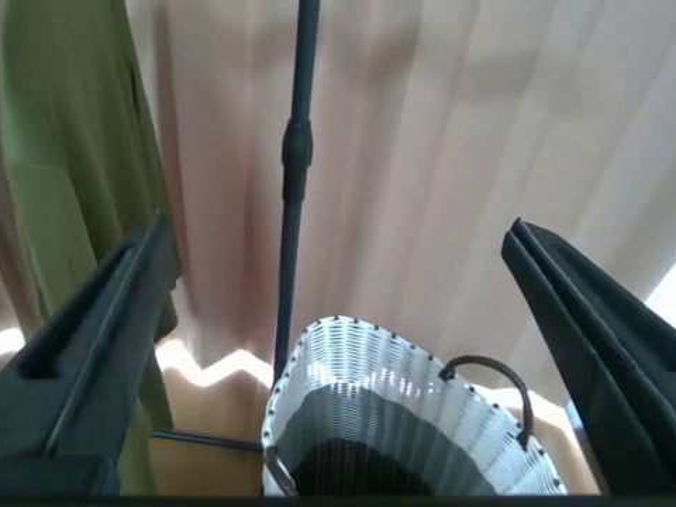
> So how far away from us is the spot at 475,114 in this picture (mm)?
809
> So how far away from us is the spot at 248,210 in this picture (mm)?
913
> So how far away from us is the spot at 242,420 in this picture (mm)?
1004
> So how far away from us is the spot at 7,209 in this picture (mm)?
816
